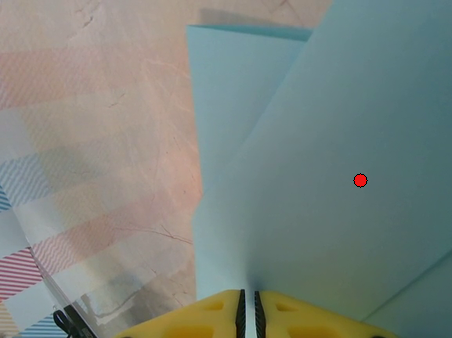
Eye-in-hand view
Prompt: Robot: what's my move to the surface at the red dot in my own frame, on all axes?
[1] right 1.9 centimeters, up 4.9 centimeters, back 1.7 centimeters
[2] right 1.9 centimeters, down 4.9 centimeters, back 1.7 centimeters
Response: [1] right 1.9 centimeters, up 4.9 centimeters, back 1.7 centimeters

